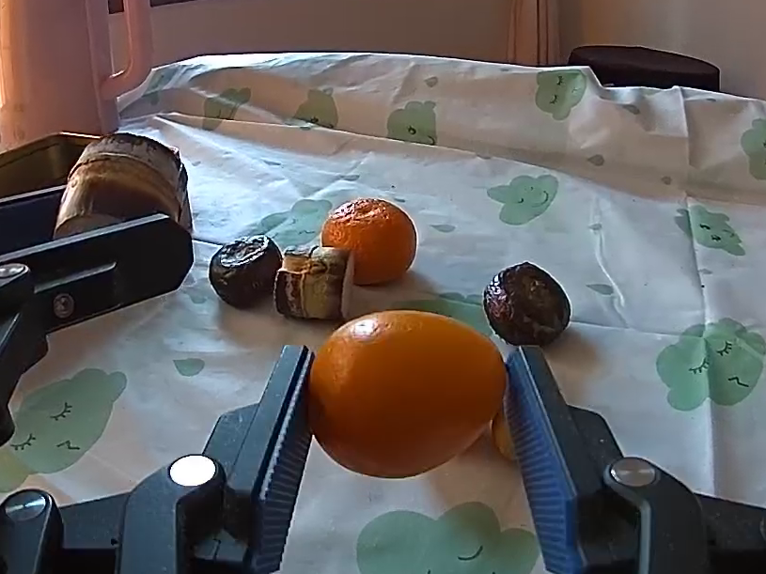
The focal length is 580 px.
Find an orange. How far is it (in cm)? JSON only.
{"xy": [408, 387], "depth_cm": 9.9}
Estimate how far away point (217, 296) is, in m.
0.27
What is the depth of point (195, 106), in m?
0.53
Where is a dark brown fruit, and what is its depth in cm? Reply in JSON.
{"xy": [528, 307], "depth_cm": 22.9}
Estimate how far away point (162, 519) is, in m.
0.06
